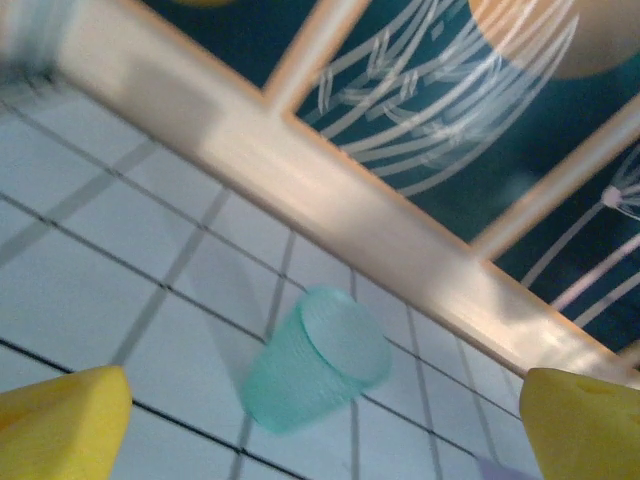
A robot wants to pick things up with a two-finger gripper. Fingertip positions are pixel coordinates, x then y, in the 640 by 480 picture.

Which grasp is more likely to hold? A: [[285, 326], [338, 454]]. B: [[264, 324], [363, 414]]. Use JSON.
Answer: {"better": "B", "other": "finger_hits_object"}

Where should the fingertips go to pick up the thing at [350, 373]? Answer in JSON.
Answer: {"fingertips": [[280, 308], [365, 407]]}

